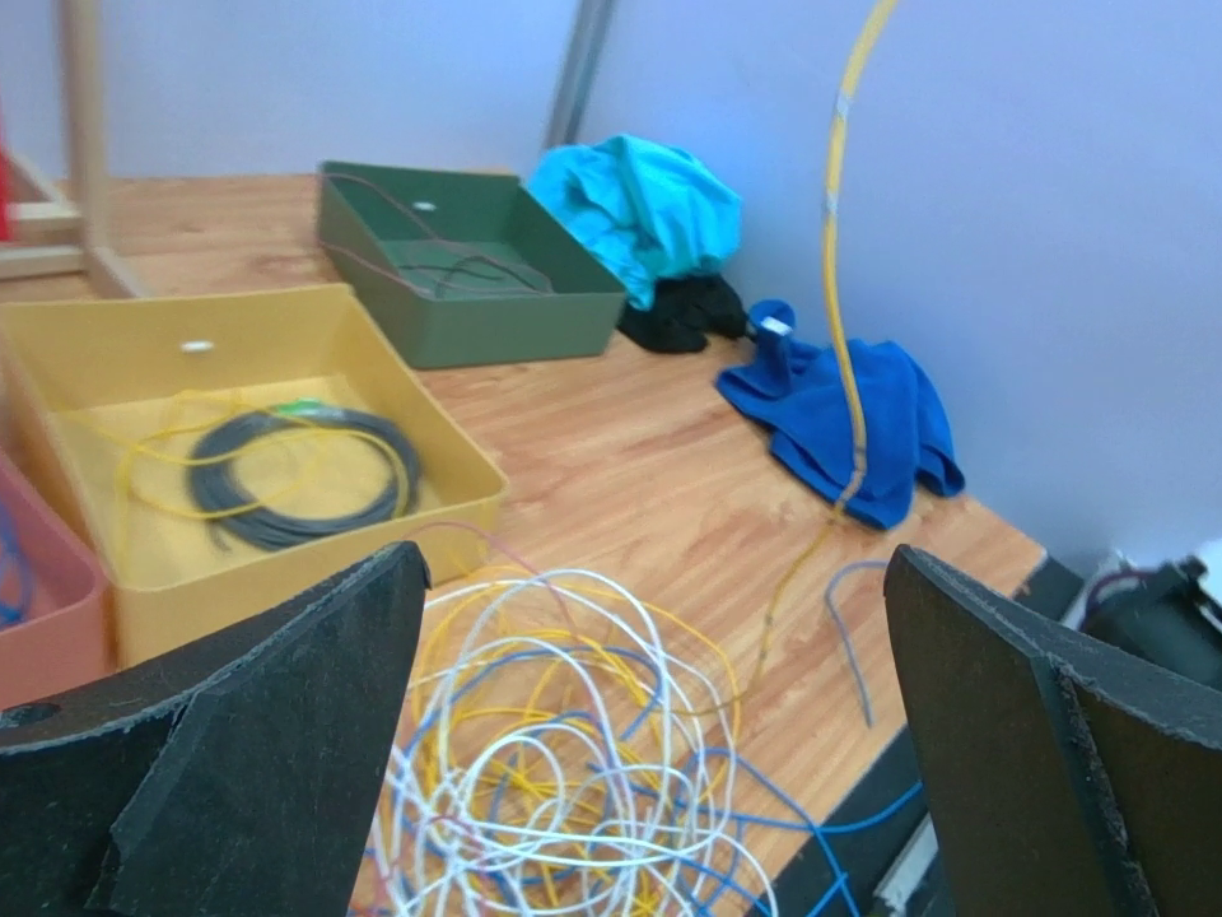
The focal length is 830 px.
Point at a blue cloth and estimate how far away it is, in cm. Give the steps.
Position in the image: (637, 199)
Edges: (591, 147), (705, 274)
Span in the image = sqrt((705 - 591)^2 + (274 - 147)^2) = 171 px
Actual span ≈ 15.9 cm
Distance = focal length * actual span / span in the image = 830 * 15.9 / 171 = 77.2 cm
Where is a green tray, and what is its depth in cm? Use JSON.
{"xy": [467, 316], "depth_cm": 57.6}
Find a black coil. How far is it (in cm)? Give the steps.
Position in the image: (274, 530)
Edges: (192, 501), (407, 442)
Span in the image = sqrt((407 - 192)^2 + (501 - 442)^2) = 223 px
Actual span ≈ 12.0 cm
Distance = focal length * actual span / span in the image = 830 * 12.0 / 223 = 44.7 cm
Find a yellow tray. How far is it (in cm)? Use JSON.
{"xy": [105, 358], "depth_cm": 44.3}
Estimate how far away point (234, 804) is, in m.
0.083
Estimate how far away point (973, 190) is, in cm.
68.6
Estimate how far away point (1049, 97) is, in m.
0.631
